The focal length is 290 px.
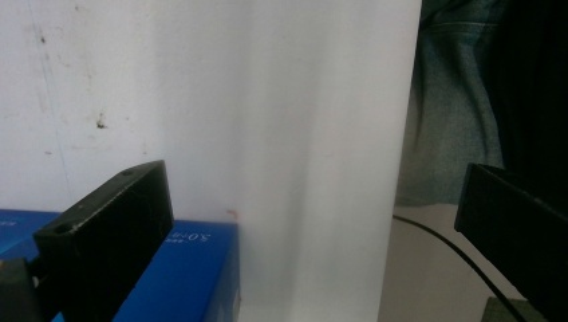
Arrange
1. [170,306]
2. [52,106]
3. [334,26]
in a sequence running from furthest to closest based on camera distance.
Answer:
[52,106]
[334,26]
[170,306]

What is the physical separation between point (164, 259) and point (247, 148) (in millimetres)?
108

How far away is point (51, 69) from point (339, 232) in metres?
0.284

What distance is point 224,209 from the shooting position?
0.268 metres

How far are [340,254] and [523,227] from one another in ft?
0.719

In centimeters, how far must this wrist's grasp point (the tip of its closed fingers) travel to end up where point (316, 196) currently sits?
15.2

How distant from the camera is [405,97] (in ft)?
0.777

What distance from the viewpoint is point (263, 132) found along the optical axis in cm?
24.7

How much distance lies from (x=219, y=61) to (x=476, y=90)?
27.6 centimetres

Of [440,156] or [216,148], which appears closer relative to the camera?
[216,148]

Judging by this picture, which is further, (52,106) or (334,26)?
(52,106)

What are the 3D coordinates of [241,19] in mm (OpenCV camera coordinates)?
(-33, -109, 224)

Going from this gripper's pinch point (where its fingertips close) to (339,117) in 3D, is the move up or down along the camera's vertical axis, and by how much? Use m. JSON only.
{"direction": "up", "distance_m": 0.044}

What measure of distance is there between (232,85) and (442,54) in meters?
0.260

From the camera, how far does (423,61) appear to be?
1.162 feet

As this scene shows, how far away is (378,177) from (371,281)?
10.7cm

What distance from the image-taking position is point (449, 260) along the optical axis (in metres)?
0.982

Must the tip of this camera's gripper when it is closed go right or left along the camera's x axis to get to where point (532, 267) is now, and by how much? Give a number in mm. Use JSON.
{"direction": "right", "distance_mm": 50}

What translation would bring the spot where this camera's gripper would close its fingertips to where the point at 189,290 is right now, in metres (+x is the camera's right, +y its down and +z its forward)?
(-0.070, 0.074, 0.069)

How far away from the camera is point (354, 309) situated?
29.4 cm

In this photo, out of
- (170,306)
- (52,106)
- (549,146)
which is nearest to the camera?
(170,306)

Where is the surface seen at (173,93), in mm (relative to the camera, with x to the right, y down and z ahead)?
(-92, -56, 240)

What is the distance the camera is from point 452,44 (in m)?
0.329

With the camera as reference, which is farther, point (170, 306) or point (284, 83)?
point (284, 83)

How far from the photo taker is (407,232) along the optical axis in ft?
3.126

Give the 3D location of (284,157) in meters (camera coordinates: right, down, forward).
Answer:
(0.000, -0.003, 0.253)

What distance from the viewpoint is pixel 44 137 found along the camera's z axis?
0.832 feet
